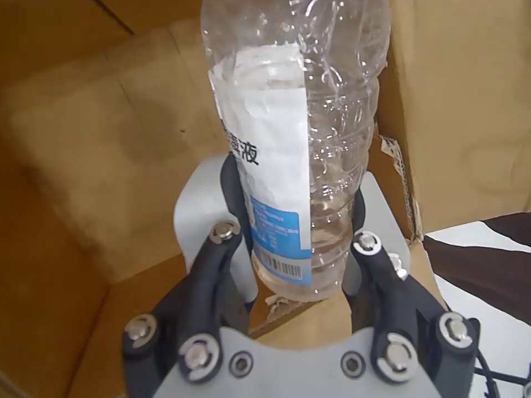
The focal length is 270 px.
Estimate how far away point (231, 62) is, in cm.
7.6
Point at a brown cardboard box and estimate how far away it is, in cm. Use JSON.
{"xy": [75, 160], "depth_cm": 25.6}
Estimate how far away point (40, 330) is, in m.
0.180
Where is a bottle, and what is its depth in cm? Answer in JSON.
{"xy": [296, 23], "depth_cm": 7.0}
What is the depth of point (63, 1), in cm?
12.9
